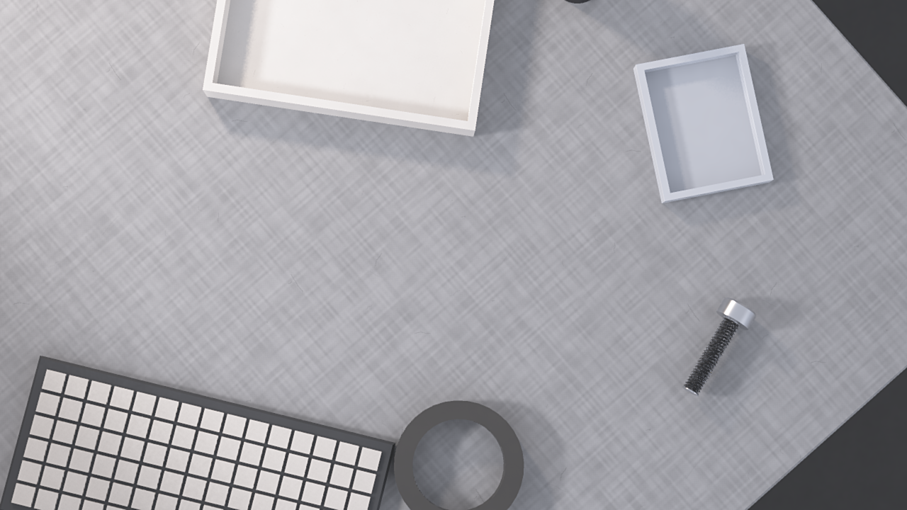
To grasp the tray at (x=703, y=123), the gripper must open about 0.10 meters.
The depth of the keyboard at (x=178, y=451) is 1.35 meters.
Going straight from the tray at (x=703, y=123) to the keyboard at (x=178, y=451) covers 0.52 meters.
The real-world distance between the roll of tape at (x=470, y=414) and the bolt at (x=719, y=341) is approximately 0.22 meters.
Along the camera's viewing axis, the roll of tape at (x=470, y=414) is 1.36 meters out.
